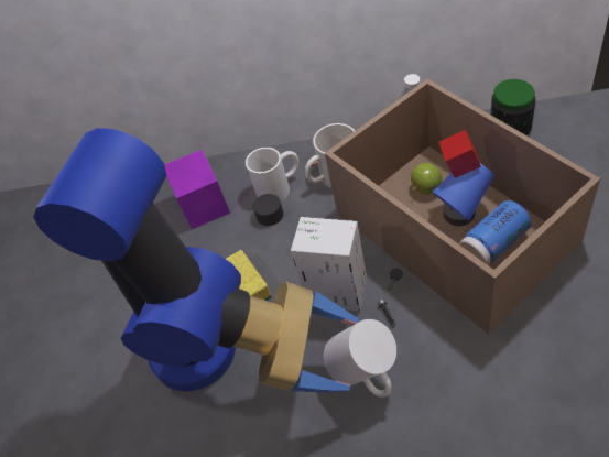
- more remote of pixel (561, 254) and the cylinder at (268, 209): cylinder at (268, 209)
- viewer distance to the jar at (497, 231) (mm): 1091
- the box at (330, 260) depth value (mm): 1014
- range the box at (330, 260) to the jar at (497, 231) (mm): 303
- pixel (417, 442) vs pixel (355, 188) nearer camera: pixel (417, 442)
